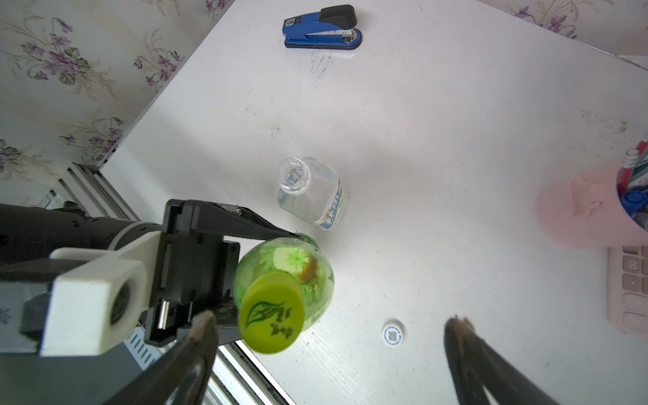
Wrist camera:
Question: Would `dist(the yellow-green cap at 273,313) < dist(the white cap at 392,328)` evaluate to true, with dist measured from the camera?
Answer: yes

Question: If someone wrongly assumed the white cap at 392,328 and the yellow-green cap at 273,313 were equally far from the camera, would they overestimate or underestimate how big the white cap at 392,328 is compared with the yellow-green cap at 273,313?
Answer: underestimate

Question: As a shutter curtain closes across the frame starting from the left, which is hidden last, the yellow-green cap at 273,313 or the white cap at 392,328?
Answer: the white cap

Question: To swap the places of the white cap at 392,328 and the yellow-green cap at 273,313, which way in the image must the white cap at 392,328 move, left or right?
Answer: left

